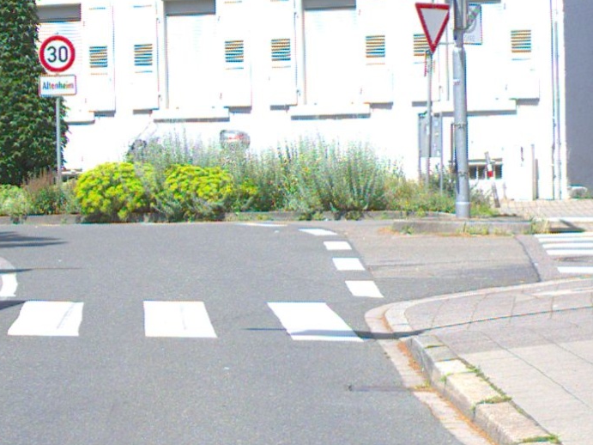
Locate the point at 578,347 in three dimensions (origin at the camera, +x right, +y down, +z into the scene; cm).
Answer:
(169, 74, 1765)

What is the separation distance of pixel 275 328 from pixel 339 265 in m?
7.24

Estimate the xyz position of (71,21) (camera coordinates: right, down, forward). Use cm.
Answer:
(-397, -352, 5187)

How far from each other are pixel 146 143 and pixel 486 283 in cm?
2550

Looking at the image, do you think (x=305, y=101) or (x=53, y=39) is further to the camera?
(x=305, y=101)

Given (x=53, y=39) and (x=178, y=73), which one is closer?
(x=53, y=39)

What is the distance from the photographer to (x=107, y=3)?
5144 centimetres

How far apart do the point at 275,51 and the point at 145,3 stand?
2627mm

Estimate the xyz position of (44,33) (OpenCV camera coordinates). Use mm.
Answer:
(-3985, -2969, 46344)

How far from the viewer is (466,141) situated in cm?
4217

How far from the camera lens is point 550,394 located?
15181 mm

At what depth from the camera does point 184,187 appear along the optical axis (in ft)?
142

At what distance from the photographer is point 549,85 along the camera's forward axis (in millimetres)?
48432

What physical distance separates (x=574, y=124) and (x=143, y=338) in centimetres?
2886

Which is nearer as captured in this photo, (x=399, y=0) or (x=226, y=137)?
(x=226, y=137)

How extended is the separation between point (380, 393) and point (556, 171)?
31.4 metres

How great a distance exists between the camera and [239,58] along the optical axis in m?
50.7

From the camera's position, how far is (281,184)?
42813mm

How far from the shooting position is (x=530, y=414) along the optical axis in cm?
1428

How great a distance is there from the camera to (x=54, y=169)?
46444mm

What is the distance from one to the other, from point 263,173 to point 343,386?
84.1 ft
